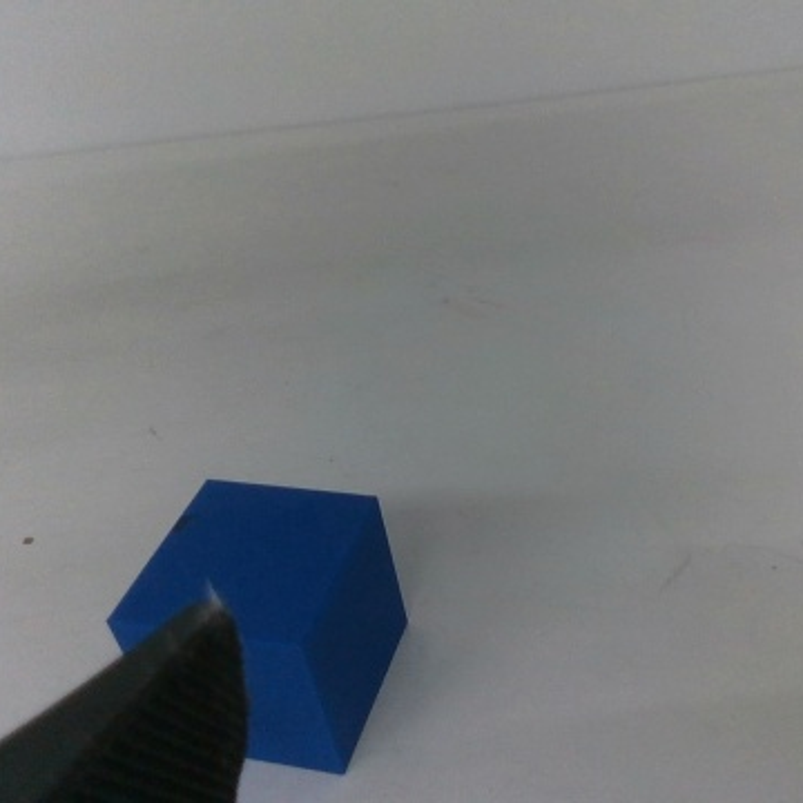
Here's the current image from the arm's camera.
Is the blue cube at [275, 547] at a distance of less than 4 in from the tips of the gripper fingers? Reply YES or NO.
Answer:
NO.
